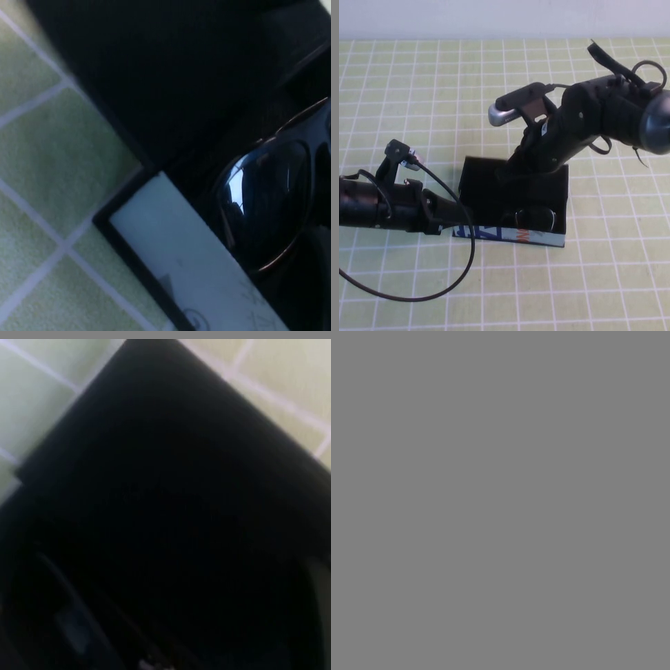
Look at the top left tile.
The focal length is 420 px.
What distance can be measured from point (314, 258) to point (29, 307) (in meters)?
0.07

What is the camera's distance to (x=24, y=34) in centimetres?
14.8

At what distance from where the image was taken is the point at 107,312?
11.8cm

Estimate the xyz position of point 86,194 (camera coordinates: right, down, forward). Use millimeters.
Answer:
(-25, 9, 131)

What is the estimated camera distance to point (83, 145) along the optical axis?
0.456 ft

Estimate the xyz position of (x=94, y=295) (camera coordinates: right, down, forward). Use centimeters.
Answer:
(-2.0, 3.7, 11.8)

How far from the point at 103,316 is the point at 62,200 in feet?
0.12

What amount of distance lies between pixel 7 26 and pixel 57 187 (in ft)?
0.20

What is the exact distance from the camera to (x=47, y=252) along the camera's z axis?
0.12 m

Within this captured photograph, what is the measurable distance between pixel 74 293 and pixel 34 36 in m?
0.09

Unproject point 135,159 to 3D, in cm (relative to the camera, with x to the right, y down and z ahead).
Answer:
(-1.1, -0.2, 14.9)

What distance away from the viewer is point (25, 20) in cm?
15.1

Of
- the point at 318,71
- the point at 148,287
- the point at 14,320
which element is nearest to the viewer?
the point at 14,320

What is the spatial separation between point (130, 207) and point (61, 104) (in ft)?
0.15

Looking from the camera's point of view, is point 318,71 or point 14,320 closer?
point 14,320

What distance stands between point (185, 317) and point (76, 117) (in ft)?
0.24

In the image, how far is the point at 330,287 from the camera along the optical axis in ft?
0.26

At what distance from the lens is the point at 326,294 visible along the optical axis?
79 mm

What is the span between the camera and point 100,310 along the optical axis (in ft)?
0.38

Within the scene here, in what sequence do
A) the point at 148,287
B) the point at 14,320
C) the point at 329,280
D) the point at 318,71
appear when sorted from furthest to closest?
the point at 318,71, the point at 148,287, the point at 14,320, the point at 329,280

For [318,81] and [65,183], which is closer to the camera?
[65,183]

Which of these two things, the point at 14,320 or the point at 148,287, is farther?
the point at 148,287

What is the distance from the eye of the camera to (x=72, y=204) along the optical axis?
0.415ft
